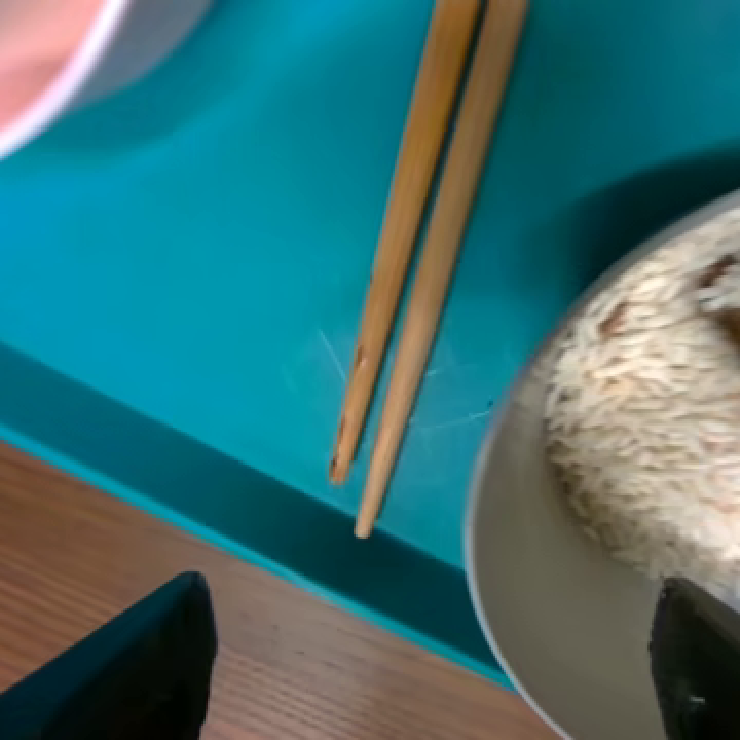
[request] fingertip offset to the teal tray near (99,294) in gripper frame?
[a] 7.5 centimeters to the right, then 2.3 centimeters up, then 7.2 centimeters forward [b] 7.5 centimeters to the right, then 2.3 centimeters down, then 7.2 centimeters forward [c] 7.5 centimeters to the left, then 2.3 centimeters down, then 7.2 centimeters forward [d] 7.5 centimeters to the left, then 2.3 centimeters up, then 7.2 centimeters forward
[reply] [d]
